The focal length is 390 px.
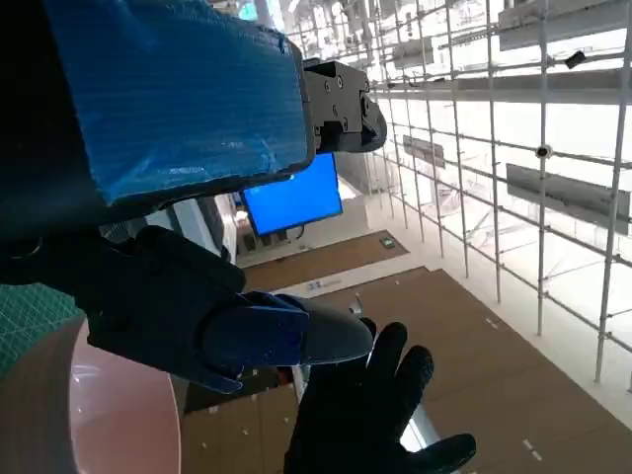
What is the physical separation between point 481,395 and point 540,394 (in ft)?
1.061

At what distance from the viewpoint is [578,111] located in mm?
2417

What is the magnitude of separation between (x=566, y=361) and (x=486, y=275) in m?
1.208

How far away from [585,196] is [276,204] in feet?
7.309

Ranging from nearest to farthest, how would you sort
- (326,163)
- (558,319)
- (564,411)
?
(326,163)
(564,411)
(558,319)

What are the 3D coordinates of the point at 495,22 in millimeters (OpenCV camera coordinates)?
(1315, -1584, 2794)

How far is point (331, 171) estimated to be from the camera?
1392mm

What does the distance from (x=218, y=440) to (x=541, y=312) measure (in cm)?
262.7

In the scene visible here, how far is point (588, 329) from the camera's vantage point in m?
2.823

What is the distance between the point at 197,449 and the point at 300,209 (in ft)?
5.961

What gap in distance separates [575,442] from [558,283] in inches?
55.54

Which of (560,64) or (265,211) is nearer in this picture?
(265,211)

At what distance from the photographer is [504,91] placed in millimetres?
2858

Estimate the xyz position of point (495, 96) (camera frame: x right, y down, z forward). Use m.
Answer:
(1.383, -1.098, 2.946)

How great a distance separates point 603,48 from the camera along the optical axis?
2.136 metres

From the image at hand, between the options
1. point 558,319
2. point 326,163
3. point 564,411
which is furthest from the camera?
point 558,319

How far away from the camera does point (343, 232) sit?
17.270 ft

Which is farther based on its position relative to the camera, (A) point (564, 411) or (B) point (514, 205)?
(B) point (514, 205)

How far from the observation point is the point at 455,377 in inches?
97.51

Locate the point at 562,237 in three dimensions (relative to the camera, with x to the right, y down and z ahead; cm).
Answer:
(184.9, -1.5, 286.7)

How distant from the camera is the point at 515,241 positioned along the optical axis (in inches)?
135.54

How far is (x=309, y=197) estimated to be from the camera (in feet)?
4.659

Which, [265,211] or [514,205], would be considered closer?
[265,211]
